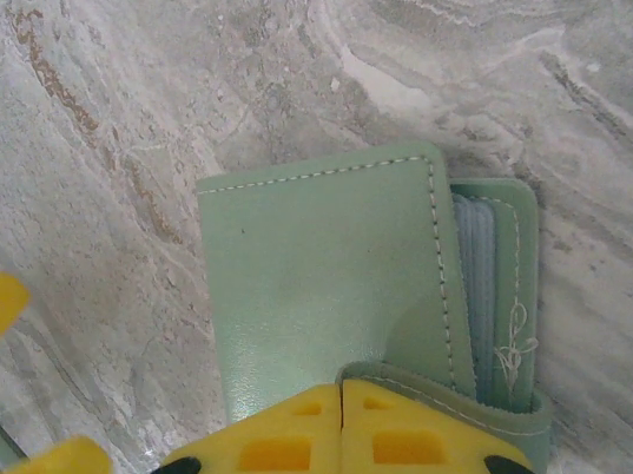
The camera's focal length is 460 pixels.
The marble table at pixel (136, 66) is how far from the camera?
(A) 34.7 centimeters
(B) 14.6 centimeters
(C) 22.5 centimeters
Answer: B
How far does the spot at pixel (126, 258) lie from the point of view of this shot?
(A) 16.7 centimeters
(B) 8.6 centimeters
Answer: A
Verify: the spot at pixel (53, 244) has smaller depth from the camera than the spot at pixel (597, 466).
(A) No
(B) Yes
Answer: A
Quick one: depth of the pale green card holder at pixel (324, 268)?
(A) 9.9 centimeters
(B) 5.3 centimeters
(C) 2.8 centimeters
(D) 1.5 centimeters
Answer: A
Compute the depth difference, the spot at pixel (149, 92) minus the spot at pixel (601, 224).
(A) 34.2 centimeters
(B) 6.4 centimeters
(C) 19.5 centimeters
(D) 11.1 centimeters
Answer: B
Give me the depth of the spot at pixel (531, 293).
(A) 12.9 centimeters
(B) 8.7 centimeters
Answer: B
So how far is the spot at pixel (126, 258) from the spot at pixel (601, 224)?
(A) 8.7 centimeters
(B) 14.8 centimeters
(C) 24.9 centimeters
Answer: B
